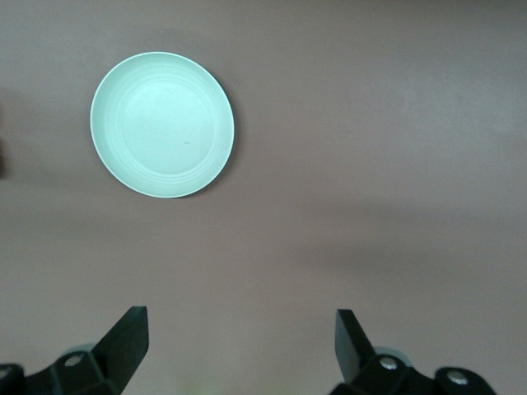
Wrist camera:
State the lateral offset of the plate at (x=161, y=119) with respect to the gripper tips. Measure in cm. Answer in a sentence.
The lateral move that lines the hand up with the plate at (x=161, y=119) is 15.5 centimeters to the left.

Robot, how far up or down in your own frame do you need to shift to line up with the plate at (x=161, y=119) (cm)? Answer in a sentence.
Relative to where the jaws point in the wrist view, the plate at (x=161, y=119) is 14.7 centimeters up.

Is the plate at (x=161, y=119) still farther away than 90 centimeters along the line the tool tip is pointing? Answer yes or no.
No.

